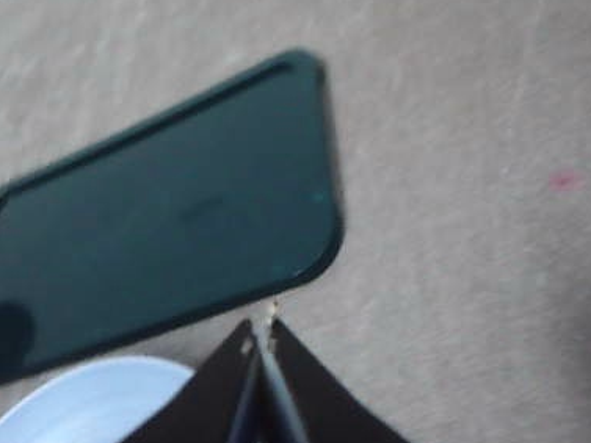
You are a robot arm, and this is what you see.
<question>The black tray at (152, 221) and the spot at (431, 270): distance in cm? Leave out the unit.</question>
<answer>16.7</answer>
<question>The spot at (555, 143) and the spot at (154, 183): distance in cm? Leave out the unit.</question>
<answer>22.1</answer>
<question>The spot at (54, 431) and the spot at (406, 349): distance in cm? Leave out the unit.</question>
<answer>17.5</answer>
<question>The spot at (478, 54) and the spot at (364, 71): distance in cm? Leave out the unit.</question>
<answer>6.3</answer>
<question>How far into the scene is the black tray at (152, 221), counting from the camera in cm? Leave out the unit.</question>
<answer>39.3</answer>
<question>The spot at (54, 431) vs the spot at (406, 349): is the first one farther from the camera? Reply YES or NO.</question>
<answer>YES</answer>
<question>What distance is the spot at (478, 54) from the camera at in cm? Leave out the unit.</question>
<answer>35.1</answer>
